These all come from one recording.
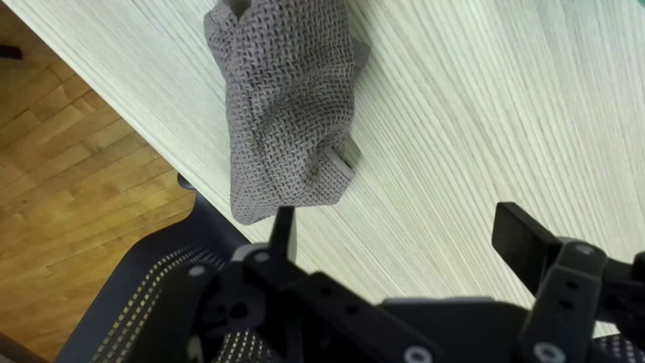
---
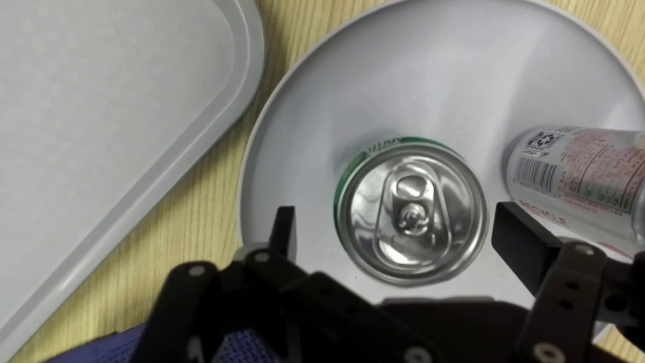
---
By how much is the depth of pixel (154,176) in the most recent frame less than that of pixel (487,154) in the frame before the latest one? 9.8 centimetres
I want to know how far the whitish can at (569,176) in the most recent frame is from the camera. 17.7 centimetres
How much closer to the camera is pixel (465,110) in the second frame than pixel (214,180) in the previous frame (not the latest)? 14.8 centimetres
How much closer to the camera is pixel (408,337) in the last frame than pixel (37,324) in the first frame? 208.1 centimetres
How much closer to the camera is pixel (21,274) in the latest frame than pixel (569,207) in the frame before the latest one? 9.7 centimetres
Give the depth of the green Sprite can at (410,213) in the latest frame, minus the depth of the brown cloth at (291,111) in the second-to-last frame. -9.4 centimetres
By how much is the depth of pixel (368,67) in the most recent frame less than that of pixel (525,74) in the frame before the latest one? 5.5 centimetres
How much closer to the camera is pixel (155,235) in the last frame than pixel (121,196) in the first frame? 120.7 centimetres
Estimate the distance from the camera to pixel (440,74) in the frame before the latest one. 28.4 centimetres
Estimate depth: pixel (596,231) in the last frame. 16.6 centimetres
